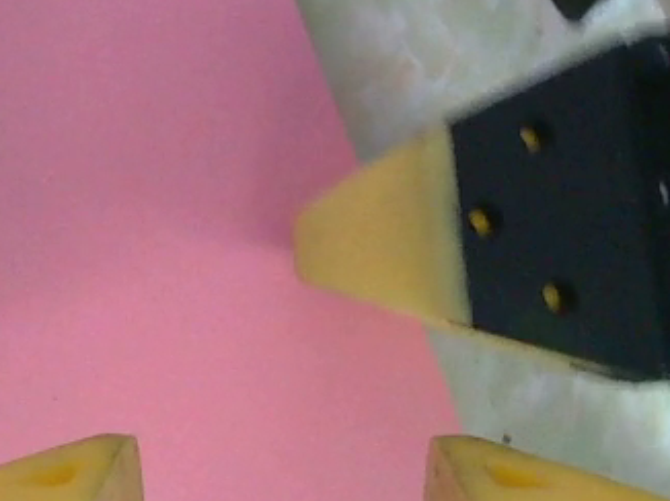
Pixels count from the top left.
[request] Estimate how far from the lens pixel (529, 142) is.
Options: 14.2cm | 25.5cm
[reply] 14.2cm
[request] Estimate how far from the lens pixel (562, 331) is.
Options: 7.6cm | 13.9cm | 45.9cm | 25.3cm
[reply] 13.9cm
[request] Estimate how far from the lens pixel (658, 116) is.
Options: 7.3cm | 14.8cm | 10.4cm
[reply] 14.8cm
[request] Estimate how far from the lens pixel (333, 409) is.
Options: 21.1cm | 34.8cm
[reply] 21.1cm
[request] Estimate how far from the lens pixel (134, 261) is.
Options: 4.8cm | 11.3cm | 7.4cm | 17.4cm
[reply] 17.4cm
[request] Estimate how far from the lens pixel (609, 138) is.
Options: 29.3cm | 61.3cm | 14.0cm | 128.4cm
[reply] 14.0cm
